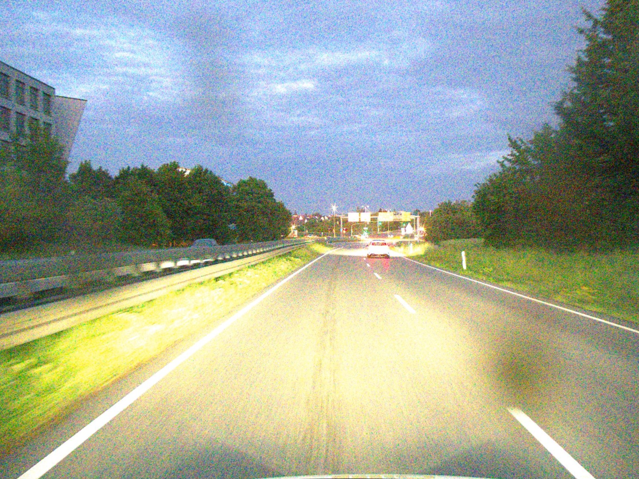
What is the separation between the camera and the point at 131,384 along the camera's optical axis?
670cm

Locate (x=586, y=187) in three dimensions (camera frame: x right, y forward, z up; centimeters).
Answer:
(1554, 3690, 288)

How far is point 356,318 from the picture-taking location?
12.4 meters

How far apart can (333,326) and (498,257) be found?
26.1 meters

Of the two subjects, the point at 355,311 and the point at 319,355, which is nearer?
the point at 319,355

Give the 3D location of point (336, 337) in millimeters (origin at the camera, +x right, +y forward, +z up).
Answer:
(265, 9993, -1449)

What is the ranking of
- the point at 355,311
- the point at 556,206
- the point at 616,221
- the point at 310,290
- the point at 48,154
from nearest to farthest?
the point at 355,311, the point at 310,290, the point at 616,221, the point at 556,206, the point at 48,154

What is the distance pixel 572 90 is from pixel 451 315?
94.6 ft

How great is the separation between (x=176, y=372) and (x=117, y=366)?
0.67 metres

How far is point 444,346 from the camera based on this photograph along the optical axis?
9090 mm

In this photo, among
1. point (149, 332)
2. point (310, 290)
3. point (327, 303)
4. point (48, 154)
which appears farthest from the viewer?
point (48, 154)

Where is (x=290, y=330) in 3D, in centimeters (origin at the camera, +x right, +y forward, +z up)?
(-47, 1079, -144)

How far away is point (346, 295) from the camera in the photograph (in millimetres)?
17412

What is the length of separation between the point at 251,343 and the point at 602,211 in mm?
30064

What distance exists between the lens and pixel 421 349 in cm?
904

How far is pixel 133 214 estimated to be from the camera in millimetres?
78788

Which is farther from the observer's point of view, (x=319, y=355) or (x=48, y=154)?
(x=48, y=154)

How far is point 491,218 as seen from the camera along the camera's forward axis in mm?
54714

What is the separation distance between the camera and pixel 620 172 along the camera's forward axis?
33.8 meters

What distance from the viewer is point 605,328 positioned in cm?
1110

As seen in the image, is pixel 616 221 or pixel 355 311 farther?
pixel 616 221

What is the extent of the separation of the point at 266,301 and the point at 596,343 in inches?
317

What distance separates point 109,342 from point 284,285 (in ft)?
43.4
